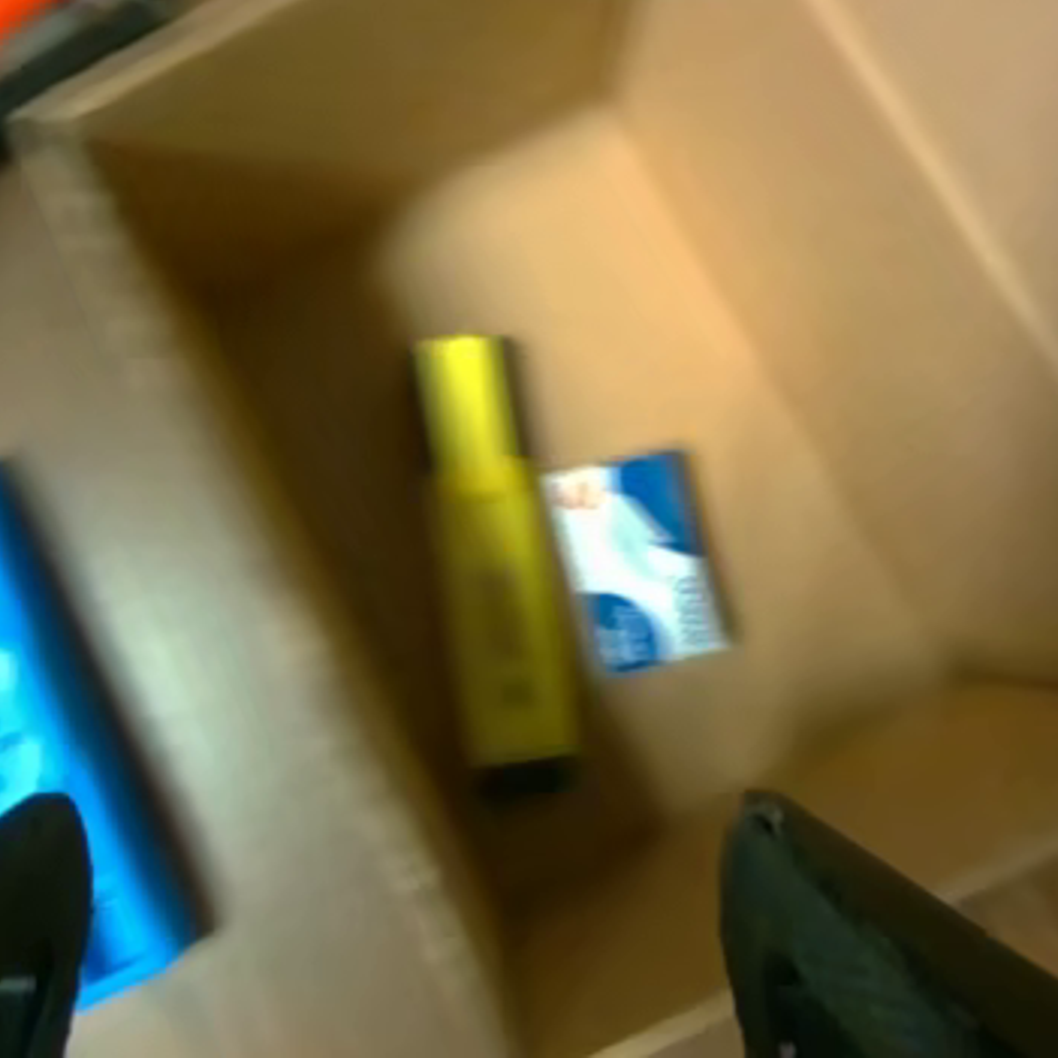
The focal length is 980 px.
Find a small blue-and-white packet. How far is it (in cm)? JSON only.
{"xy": [643, 562], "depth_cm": 23.8}
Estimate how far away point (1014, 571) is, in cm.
19.8
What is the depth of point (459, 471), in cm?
24.6
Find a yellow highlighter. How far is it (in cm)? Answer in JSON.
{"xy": [492, 562], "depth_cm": 24.2}
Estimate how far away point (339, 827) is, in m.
0.255
